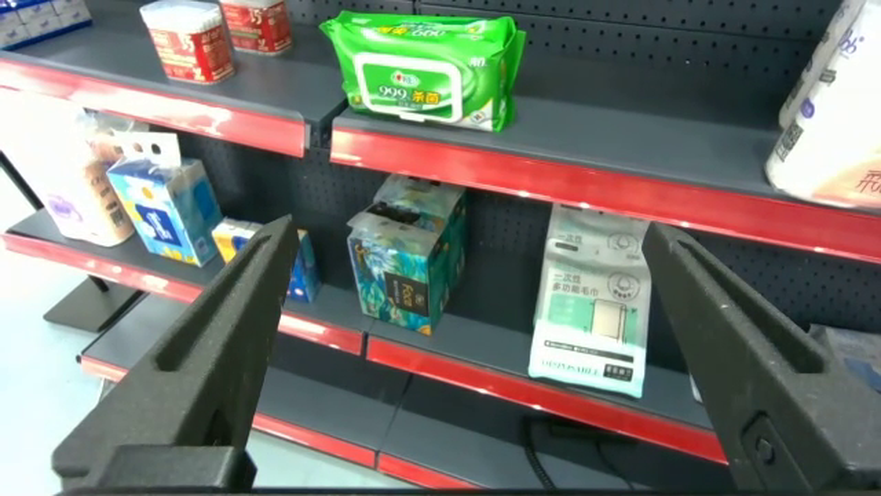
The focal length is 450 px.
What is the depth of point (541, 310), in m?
0.721
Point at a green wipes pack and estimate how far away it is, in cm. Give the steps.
Pixel: (424, 69)
Edges: (340, 68), (516, 74)
Size in pixels = sqrt((516 - 340)^2 + (74 - 68)^2) = 176 px
Physical size: about 18.6 cm
Distance = focal length * physical size / size in pixels = 450 * 18.6 / 176 = 47.6 cm
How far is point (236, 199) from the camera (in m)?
0.988
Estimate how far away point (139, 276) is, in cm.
85.6
